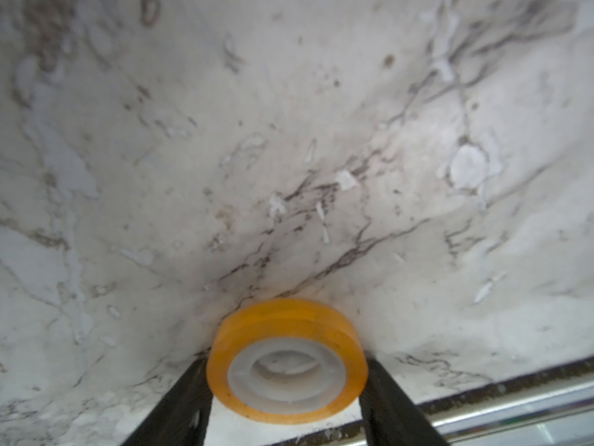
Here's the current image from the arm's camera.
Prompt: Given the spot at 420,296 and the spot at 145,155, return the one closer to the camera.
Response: The spot at 145,155.

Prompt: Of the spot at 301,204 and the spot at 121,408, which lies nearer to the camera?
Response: The spot at 301,204.

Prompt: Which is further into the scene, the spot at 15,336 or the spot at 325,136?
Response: The spot at 15,336.

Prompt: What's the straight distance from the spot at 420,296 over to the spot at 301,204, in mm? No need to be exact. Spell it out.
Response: Forty-seven millimetres.

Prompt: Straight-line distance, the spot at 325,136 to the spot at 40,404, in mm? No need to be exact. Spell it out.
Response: One hundred fifty-four millimetres.

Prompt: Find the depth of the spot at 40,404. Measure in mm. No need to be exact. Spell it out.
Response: One hundred one millimetres.

